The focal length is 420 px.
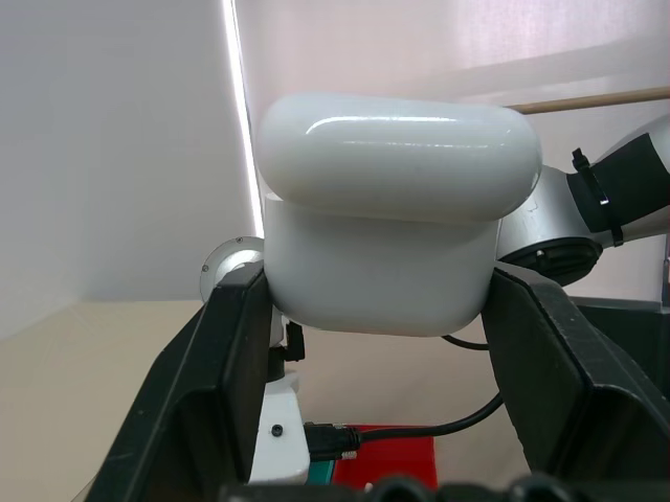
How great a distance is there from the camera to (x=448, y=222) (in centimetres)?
7.8

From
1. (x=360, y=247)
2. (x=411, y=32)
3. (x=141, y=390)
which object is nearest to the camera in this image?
(x=141, y=390)

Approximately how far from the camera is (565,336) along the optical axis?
6.4 centimetres

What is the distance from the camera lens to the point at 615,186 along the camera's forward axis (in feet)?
0.800

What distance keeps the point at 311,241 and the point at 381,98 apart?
31 mm

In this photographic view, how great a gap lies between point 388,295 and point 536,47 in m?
0.958

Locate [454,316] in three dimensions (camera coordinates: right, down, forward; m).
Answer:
(0.026, 0.014, 0.089)

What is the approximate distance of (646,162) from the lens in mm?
232

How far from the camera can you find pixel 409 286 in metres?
0.088

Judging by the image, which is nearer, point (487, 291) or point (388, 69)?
point (487, 291)

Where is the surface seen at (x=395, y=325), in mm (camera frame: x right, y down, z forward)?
(13, 16, 92)

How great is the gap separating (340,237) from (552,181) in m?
0.222

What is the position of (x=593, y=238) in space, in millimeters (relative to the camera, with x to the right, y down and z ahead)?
(157, -9, 251)

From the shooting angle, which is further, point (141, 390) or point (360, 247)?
point (360, 247)

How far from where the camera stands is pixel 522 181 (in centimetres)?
7.0

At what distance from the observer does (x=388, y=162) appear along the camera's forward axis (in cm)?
6.9

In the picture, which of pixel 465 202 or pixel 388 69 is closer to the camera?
pixel 465 202

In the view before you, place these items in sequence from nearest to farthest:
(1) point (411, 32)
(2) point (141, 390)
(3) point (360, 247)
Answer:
(2) point (141, 390) → (3) point (360, 247) → (1) point (411, 32)

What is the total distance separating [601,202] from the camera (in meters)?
0.247

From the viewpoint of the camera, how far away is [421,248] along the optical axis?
85 mm

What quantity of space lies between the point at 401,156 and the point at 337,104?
0.015m

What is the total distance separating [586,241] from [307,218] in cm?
22.7
